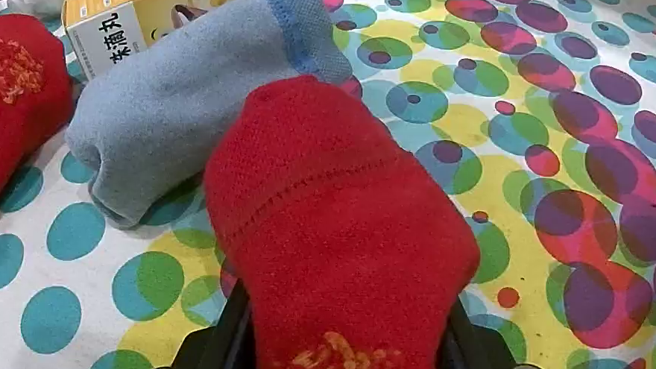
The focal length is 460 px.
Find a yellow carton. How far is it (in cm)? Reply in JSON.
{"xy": [117, 18], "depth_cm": 14.7}
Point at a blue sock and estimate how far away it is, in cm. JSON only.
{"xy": [146, 125], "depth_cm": 12.0}
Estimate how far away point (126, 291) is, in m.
0.130
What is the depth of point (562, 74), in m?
0.193
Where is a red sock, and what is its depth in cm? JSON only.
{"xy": [352, 256], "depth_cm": 9.2}
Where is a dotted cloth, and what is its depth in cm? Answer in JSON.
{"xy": [642, 189], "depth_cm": 15.1}
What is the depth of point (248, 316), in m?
0.095
